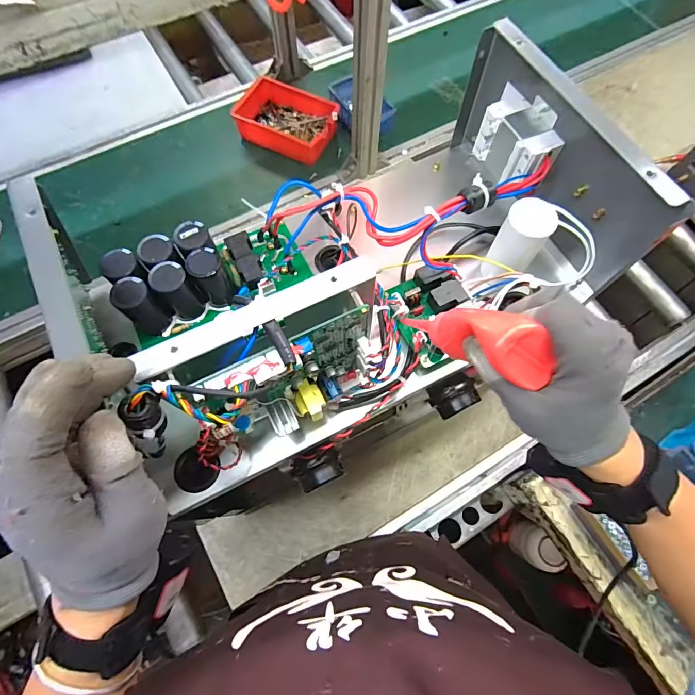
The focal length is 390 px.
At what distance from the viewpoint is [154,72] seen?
965mm

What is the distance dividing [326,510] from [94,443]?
1.494 feet

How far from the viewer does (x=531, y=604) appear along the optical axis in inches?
35.59

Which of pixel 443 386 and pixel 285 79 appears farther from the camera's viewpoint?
pixel 285 79

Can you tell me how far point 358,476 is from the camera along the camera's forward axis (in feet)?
2.03

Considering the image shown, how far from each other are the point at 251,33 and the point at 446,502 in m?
1.70

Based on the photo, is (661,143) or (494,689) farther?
(661,143)

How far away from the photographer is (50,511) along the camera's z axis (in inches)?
7.11

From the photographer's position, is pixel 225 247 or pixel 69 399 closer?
pixel 69 399

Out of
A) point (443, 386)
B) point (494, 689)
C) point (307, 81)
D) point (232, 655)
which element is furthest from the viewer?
point (307, 81)

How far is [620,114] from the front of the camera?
3.004ft

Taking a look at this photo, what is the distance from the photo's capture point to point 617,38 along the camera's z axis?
1.06m

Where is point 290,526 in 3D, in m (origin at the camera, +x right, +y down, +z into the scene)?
(-0.087, 0.280, 0.587)

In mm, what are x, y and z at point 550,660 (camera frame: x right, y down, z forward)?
(112, 173, 202)

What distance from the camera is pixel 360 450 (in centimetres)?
64.1

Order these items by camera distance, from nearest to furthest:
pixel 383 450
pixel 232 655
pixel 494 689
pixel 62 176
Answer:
pixel 494 689 < pixel 232 655 < pixel 383 450 < pixel 62 176

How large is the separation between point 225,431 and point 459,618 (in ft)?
0.68

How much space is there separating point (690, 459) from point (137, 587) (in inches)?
27.73

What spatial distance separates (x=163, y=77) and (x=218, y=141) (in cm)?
23.3

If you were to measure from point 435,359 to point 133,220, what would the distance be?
0.71 metres

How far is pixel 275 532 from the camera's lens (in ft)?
1.92

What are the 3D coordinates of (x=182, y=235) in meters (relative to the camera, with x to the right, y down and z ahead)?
(-0.161, -0.108, 0.388)

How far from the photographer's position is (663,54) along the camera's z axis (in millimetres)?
988
